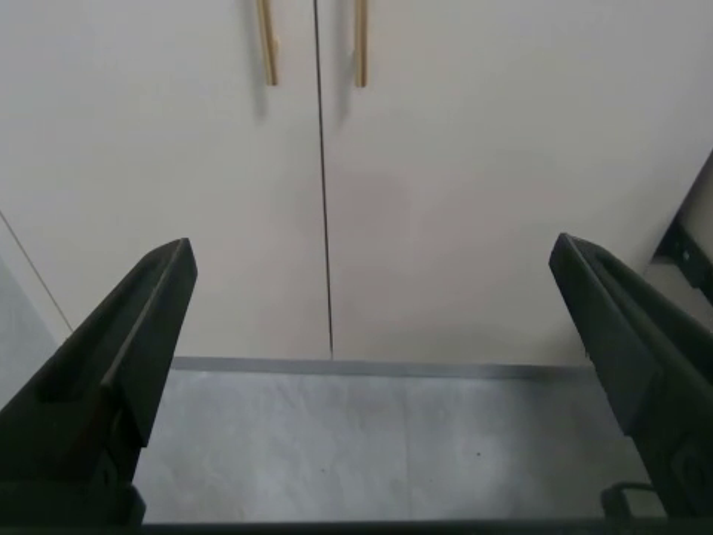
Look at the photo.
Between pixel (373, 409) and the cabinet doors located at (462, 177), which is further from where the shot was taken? pixel (373, 409)
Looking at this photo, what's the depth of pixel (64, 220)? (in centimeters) 57.5 centimetres
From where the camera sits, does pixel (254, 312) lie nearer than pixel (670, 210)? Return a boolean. false
